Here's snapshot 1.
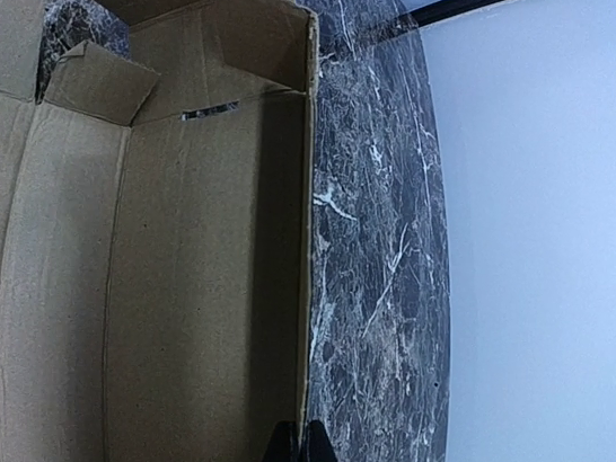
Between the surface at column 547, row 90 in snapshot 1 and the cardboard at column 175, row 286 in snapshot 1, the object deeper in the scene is the surface at column 547, row 90 in snapshot 1.
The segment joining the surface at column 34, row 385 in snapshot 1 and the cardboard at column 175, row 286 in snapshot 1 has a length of 76 millimeters.
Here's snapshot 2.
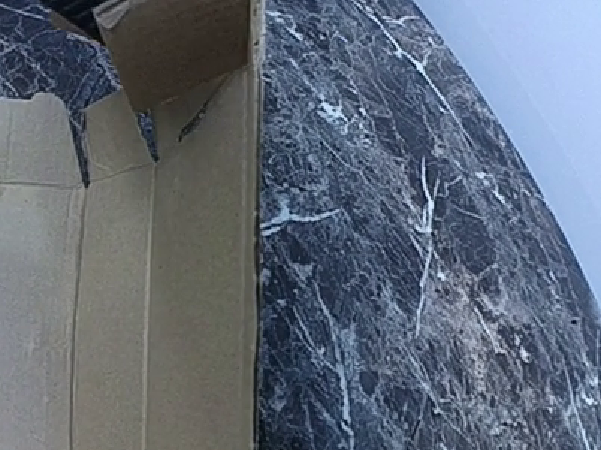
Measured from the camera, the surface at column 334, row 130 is 412 millimeters away.
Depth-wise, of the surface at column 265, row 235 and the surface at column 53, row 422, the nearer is the surface at column 53, row 422.
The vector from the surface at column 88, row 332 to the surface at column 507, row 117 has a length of 522 millimeters.
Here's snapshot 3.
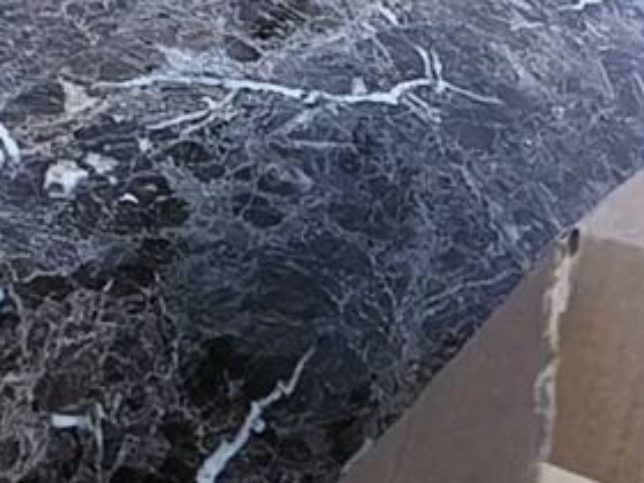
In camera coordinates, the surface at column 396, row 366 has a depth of 273 millimeters.
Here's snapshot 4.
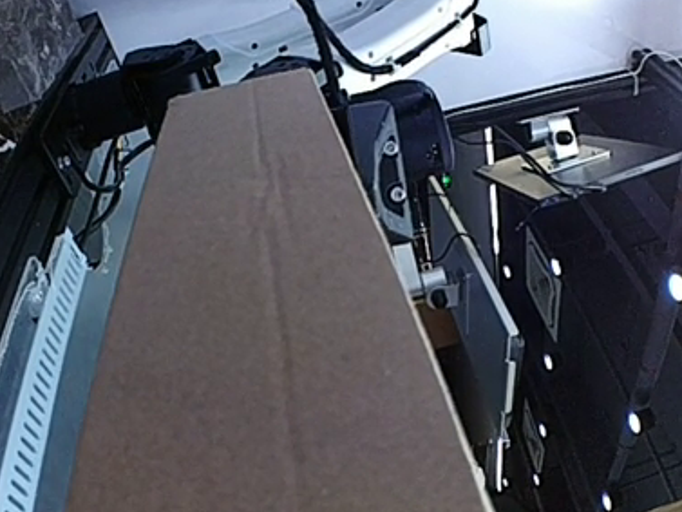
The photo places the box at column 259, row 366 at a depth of 89 millimeters.
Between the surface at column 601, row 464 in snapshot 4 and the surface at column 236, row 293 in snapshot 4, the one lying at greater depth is the surface at column 601, row 464 in snapshot 4.
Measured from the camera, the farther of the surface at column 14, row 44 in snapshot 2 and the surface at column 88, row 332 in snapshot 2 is the surface at column 14, row 44 in snapshot 2.
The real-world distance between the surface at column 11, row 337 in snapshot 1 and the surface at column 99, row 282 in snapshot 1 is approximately 48 millimeters.
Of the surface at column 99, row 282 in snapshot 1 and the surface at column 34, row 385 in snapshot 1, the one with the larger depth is the surface at column 99, row 282 in snapshot 1.
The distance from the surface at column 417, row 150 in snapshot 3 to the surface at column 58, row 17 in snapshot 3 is 165 millimeters.
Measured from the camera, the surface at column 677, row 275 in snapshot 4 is 3496 millimeters away.
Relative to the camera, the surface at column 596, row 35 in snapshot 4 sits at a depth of 810 millimeters.
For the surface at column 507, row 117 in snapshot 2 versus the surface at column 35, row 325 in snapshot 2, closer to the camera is the surface at column 35, row 325 in snapshot 2.
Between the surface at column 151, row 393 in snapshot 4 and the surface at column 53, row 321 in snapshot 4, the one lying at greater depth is the surface at column 53, row 321 in snapshot 4.
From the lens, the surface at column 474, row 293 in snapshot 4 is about 798 millimeters away.
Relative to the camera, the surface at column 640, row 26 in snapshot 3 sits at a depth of 644 millimeters.
